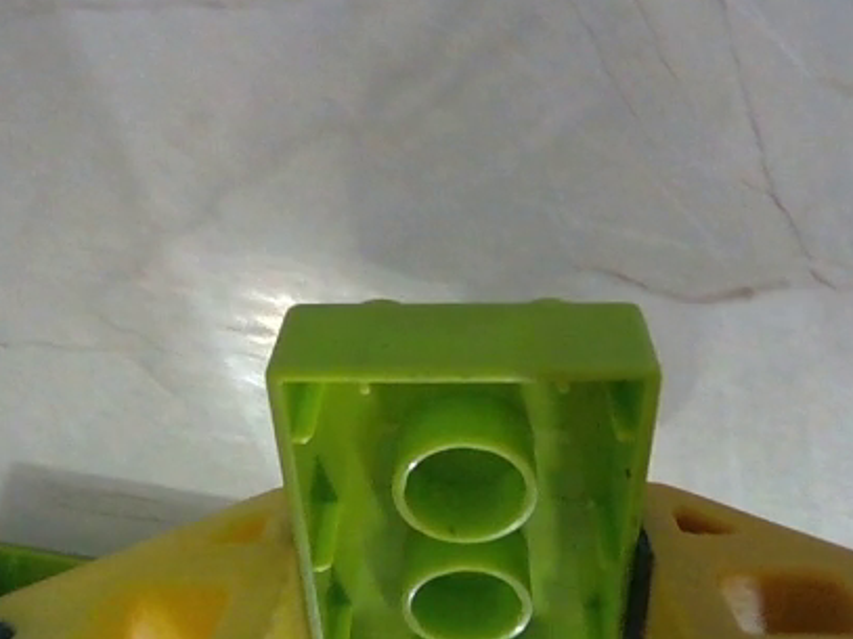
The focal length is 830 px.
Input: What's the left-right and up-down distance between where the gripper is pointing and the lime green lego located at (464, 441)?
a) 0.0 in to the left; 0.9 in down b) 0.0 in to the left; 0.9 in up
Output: b)
